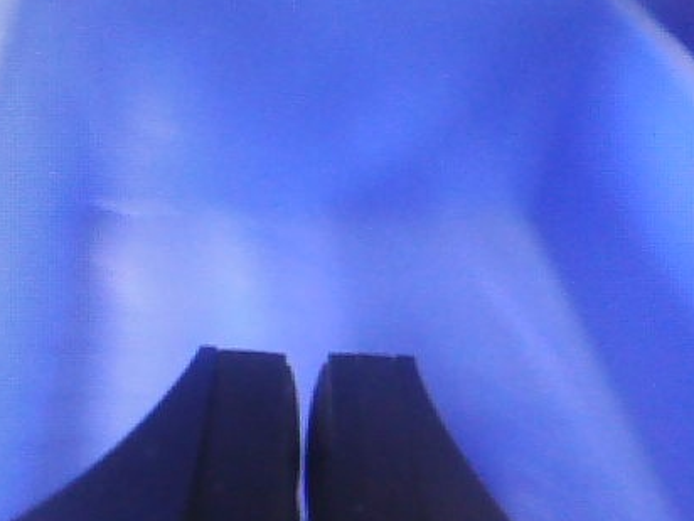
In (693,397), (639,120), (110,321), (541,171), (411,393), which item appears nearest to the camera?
(411,393)

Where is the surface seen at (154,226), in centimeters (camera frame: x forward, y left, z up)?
(54.0, 12.7, 2.2)

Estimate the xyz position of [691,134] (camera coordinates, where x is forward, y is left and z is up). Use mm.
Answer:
(399, -159, 59)

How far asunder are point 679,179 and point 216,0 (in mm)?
262

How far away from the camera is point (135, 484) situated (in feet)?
0.271

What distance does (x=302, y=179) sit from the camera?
1.791 feet

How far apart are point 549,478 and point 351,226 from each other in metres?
0.208

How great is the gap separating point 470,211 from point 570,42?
0.131 meters

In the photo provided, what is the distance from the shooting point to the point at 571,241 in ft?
1.709

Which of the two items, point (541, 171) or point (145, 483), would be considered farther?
point (541, 171)

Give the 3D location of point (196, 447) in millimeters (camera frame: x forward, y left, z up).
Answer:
(90, 16, -20)

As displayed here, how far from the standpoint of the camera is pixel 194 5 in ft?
1.526

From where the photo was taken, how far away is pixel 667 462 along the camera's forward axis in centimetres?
42.3

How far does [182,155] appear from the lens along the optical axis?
521mm

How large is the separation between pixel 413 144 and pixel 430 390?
0.165 meters

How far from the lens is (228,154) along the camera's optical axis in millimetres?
525

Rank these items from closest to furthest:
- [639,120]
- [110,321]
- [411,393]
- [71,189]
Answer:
[411,393] → [639,120] → [110,321] → [71,189]

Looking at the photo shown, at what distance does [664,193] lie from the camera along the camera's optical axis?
422 millimetres

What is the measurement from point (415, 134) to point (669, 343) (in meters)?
0.201

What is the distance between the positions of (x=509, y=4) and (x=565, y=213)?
0.132 meters

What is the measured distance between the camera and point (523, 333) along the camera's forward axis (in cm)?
50.4

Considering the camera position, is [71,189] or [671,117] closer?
[671,117]
